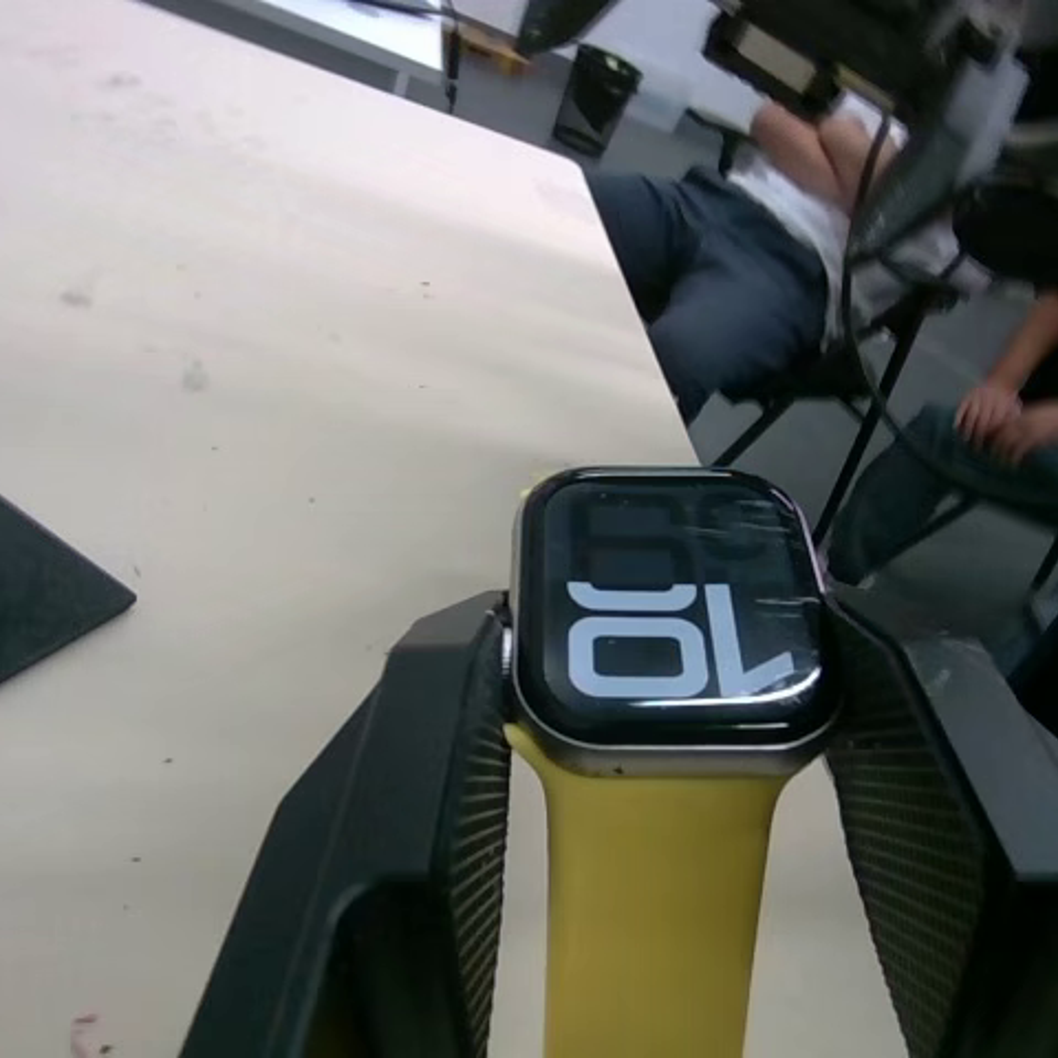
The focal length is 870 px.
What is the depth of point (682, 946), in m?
0.092
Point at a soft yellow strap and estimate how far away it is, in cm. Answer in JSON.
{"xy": [655, 858], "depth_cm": 8.8}
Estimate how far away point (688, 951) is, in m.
0.092
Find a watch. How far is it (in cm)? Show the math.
Pixel: (675, 684)
Endpoints: (530, 763), (803, 763)
Span in the image = 803 − 530 = 273 px
Actual span ≈ 2.7 cm
Distance from the camera = focal length × actual span ÷ span in the image = 870 × 2.7 ÷ 273 = 8.6 cm
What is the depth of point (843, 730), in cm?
9.0
